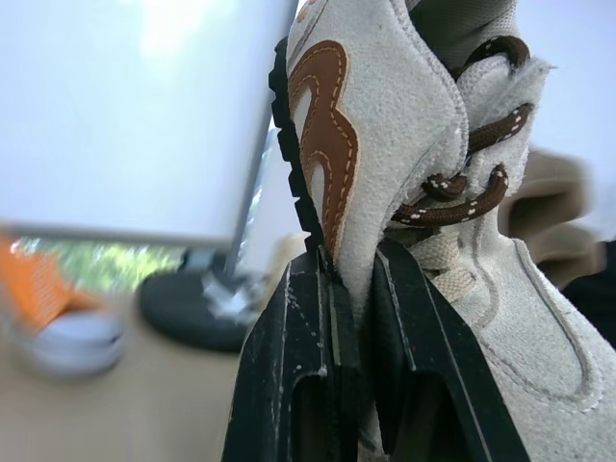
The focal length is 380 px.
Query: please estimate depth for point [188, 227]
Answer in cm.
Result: 83.2 centimetres
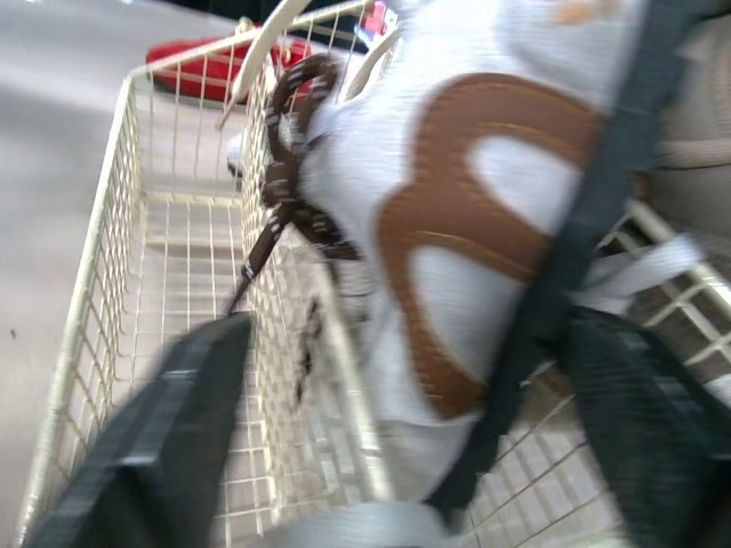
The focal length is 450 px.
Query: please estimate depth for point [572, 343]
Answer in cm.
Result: 9.2 centimetres
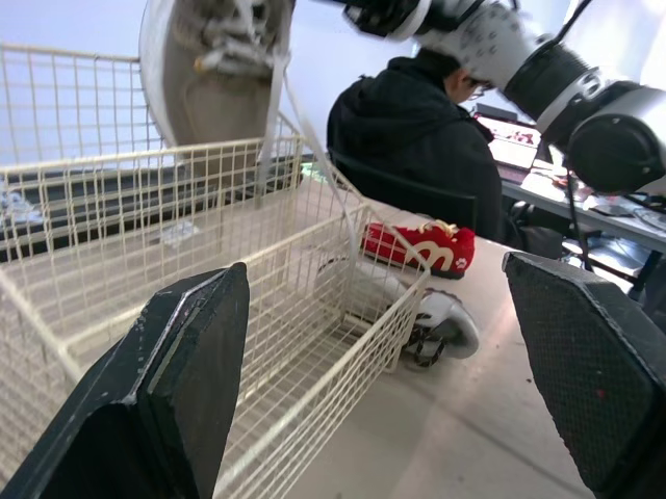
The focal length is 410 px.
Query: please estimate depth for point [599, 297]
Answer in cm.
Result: 7.0 centimetres
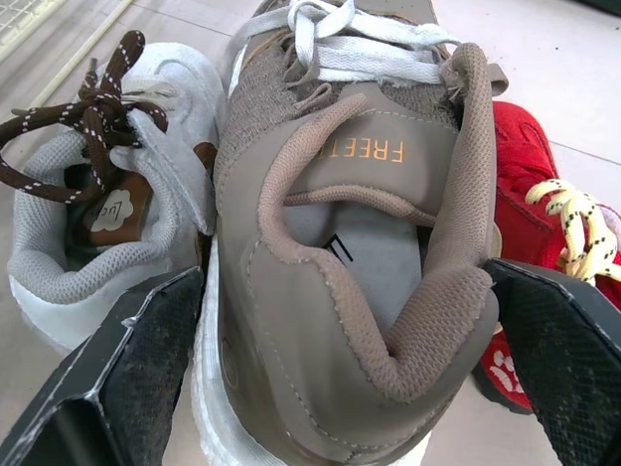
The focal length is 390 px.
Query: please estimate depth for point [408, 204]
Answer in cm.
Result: 10.4 centimetres
